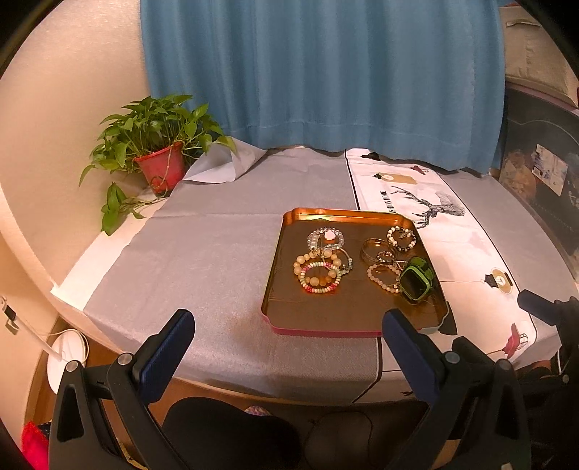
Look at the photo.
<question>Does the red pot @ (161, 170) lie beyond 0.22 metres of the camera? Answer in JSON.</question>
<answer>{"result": true}</answer>
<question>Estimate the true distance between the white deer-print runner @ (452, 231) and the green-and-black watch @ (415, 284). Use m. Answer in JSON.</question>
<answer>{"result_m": 0.228}</answer>
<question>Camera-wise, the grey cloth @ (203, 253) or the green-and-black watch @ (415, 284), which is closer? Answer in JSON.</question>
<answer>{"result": "green-and-black watch"}</answer>
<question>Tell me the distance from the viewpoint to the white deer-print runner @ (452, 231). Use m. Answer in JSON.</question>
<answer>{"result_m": 0.379}</answer>
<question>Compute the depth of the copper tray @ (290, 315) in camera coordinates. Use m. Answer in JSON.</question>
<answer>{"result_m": 0.280}</answer>
